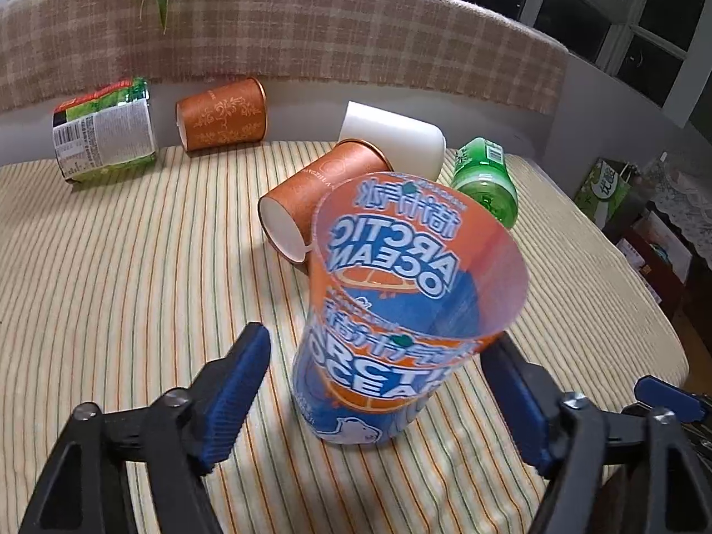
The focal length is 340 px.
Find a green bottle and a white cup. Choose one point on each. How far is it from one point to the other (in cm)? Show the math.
Green bottle: pixel (480, 171), depth ≈ 28.2 cm
White cup: pixel (412, 146), depth ≈ 28.8 cm
Difference across the image ≈ 6.2 cm
Depth difference = 28.8 − 28.2 = 0.6 cm
Straight-line distance = √(difference across the image² + depth difference²) = √(6.2² + 0.6²) = 6.2 cm
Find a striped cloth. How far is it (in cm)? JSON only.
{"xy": [397, 530], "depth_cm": 12.5}
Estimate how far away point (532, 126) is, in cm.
52.9
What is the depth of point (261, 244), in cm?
24.2
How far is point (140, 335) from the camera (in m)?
0.165
